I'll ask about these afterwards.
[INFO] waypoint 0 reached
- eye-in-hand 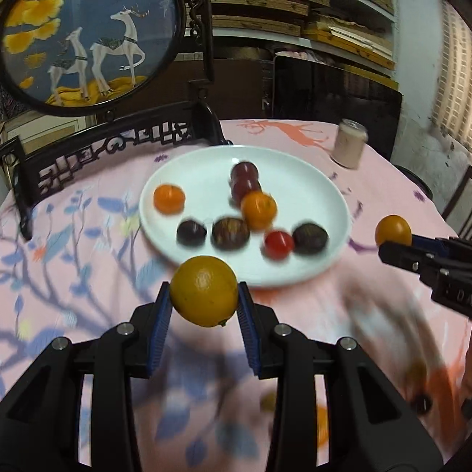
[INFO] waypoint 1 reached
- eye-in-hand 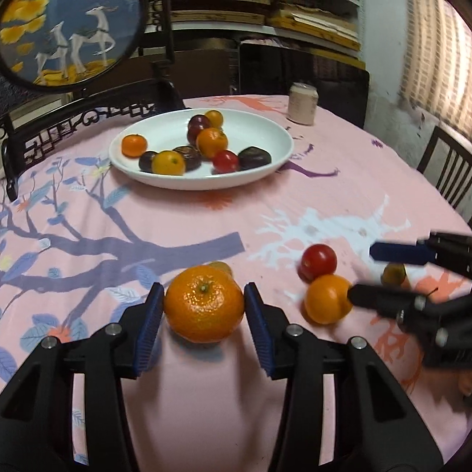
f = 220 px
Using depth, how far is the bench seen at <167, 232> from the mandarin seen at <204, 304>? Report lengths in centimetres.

roughly 11.0 cm

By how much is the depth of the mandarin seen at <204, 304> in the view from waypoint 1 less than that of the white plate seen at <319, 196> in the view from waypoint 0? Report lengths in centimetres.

17.2 cm

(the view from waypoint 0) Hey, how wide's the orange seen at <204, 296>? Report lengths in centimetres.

roughly 3.4 cm

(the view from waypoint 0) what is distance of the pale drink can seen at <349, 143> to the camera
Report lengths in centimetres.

roughly 33.8 cm

